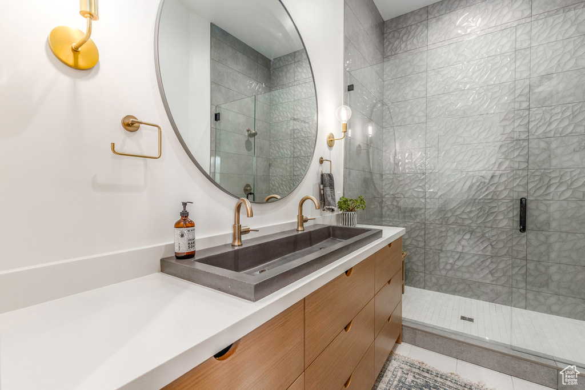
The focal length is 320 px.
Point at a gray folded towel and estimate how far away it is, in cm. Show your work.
Location: (327, 192)
Opposite edges: (326, 173), (329, 210)
Span in the image = √((329 − 326)² + (210 − 173)²) = 37 px
Real span ≈ 27.0 cm
Distance from the camera = focal length × real span ÷ span in the image = 320 × 27.0 ÷ 37 = 233.5 cm
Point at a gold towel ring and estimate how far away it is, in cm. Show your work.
Location: (133, 127)
Opposite edges: (121, 120), (160, 155)
Span in the image = √((160 − 121)² + (155 − 120)²) = 52 px
Real span ≈ 18.3 cm
Distance from the camera = focal length × real span ÷ span in the image = 320 × 18.3 ÷ 52 = 112.6 cm
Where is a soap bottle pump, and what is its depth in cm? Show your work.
Location: (185, 235)
Opposite edges: (184, 258), (185, 201)
Span in the image = √((185 − 184)² + (258 − 201)²) = 57 px
Real span ≈ 21.0 cm
Distance from the camera = focal length × real span ÷ span in the image = 320 × 21.0 ÷ 57 = 117.9 cm
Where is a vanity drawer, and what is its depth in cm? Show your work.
Location: (336, 307)
Opposite edges: (305, 365), (373, 255)
Span in the image = √((373 − 305)² + (365 − 255)²) = 129 px
Real span ≈ 51.6 cm
Distance from the camera = focal length × real span ÷ span in the image = 320 × 51.6 ÷ 129 = 128.0 cm
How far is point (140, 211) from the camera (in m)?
1.161
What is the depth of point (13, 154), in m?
0.904
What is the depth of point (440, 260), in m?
3.071
